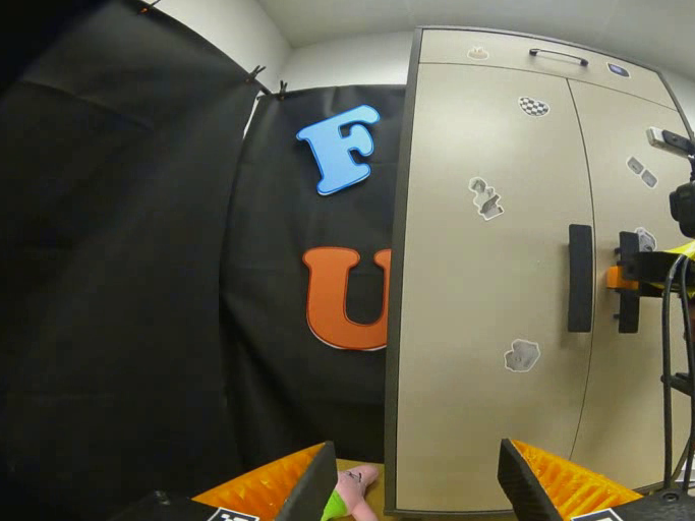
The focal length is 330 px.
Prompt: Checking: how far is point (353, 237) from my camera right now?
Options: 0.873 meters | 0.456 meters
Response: 0.873 meters

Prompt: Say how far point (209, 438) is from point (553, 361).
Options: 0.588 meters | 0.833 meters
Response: 0.833 meters

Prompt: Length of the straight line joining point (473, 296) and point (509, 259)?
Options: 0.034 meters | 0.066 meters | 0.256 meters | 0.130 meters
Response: 0.066 meters

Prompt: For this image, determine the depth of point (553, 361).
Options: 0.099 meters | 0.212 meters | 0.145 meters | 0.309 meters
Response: 0.309 meters

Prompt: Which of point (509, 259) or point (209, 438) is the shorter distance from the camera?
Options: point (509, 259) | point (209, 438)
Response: point (509, 259)

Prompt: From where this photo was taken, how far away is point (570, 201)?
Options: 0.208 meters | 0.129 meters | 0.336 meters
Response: 0.336 meters

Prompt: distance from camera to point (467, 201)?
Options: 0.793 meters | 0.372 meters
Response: 0.372 meters

